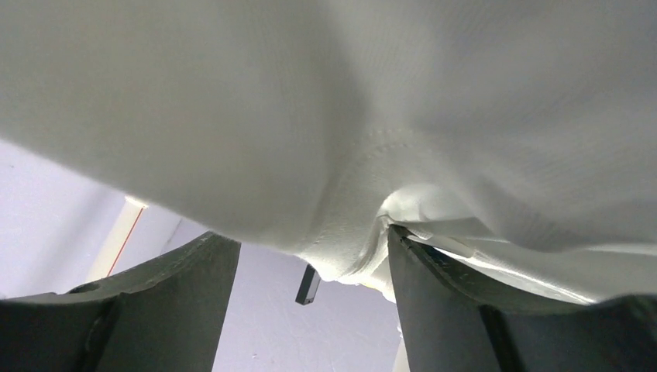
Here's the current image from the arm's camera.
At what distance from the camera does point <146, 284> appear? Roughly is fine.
It's 8 centimeters away.
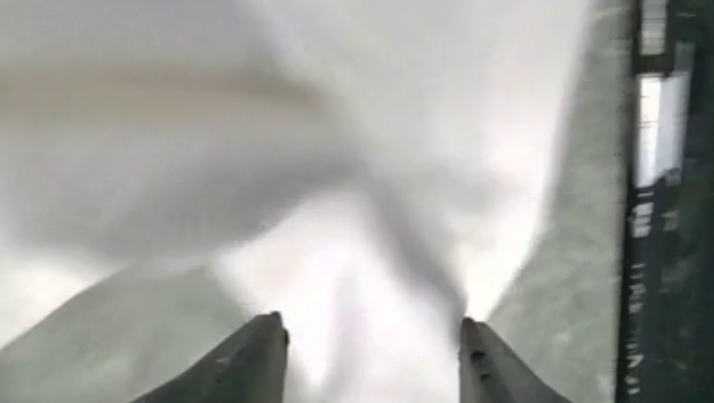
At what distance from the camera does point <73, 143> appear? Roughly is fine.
It's 17 centimeters away.
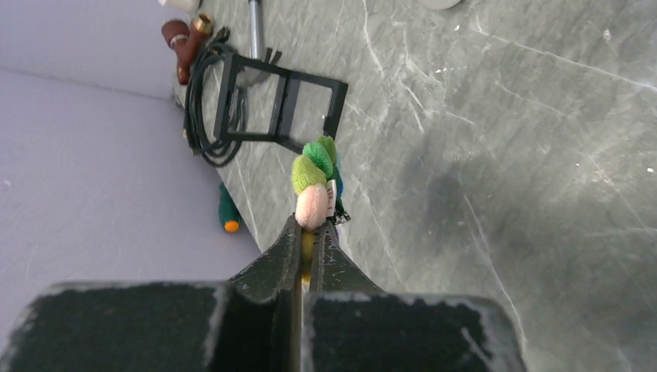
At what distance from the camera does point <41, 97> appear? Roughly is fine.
It's 44 centimeters away.
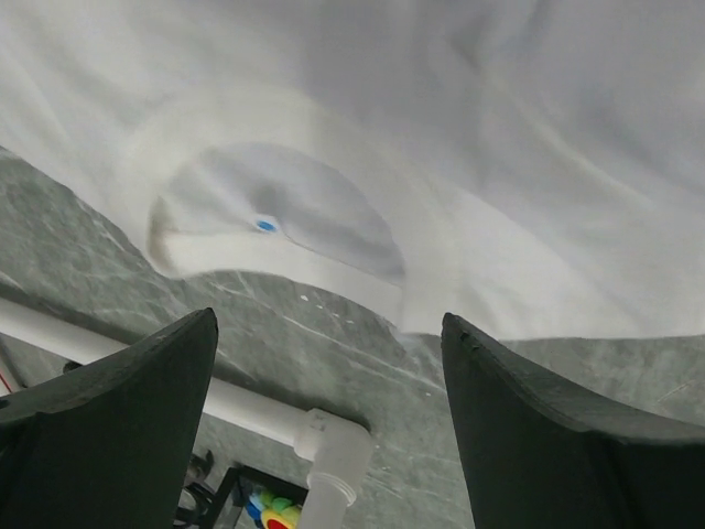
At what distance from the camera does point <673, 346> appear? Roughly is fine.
It's 21 centimeters away.
